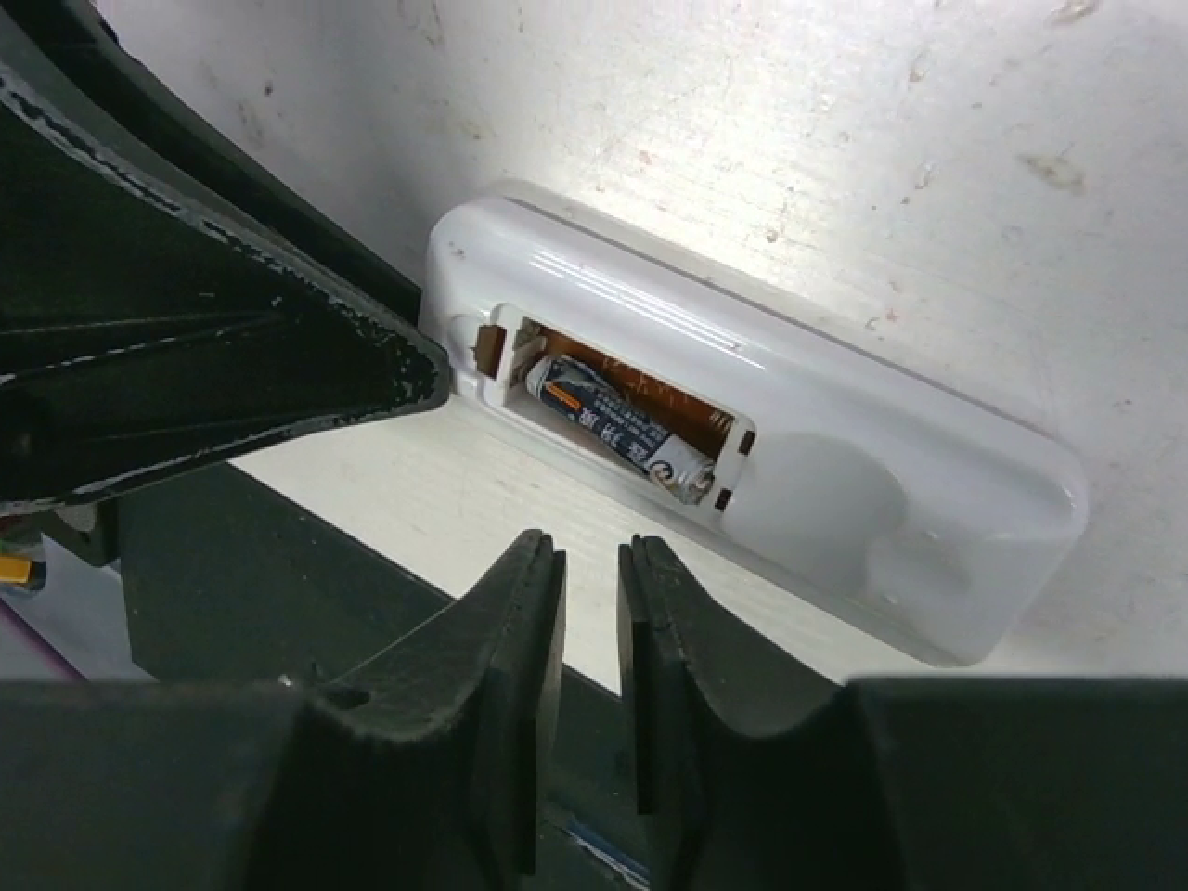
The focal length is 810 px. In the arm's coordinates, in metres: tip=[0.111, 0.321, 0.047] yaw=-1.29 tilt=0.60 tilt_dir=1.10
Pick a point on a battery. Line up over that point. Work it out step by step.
Battery: pixel (563, 381)
Where the gripper would land: (626, 501)
Gap right in the image ≈ -0.015 m
Gap up in the image ≈ 0.023 m
Image right, in the arm's axes = (cos(yaw), sin(yaw)) = (cos(-1.29), sin(-1.29)) = (0.277, -0.961)
Image up, in the arm's axes = (-sin(yaw), cos(yaw)) = (0.961, 0.277)
Move = gap right · image right + gap up · image up = -0.015 · (0.277, -0.961) + 0.023 · (0.961, 0.277) = (0.018, 0.021) m
New position = tip + move = (0.111, 0.321) + (0.018, 0.021) = (0.129, 0.342) m
Length of the move = √(0.018² + 0.021²) = 0.028 m
Lined up to begin with (within 0.02 m)? 0.028 ≥ 0.02, so no
